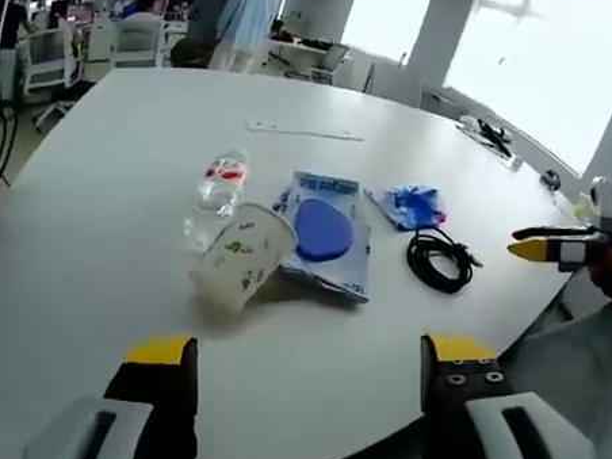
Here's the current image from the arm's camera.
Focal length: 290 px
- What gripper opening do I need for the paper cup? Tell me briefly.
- Around 5.2cm across.
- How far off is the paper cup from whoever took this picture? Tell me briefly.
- 22.7cm from the camera.
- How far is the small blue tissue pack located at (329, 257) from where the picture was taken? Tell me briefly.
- Maybe 32.8cm.
